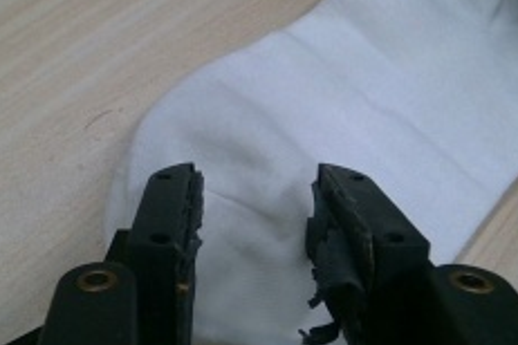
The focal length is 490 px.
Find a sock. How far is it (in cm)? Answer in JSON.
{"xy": [415, 86], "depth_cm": 15.5}
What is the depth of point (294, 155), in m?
0.118
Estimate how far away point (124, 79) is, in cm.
14.3
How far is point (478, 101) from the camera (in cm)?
15.7
